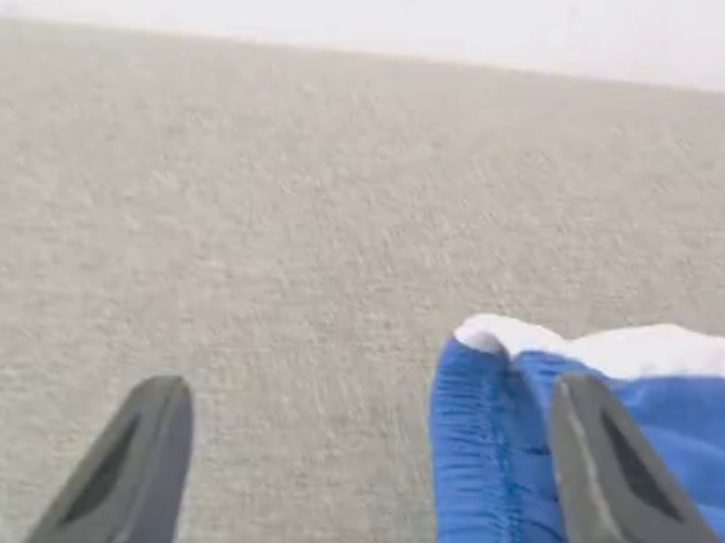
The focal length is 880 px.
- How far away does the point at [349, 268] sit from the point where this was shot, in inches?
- 11.1 inches
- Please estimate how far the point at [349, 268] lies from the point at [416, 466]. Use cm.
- 8.0 centimetres
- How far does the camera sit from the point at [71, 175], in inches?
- 12.0 inches
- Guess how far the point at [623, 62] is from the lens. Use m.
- 0.613 metres
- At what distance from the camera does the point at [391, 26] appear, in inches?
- 22.8 inches
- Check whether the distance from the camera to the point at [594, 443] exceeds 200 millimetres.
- no
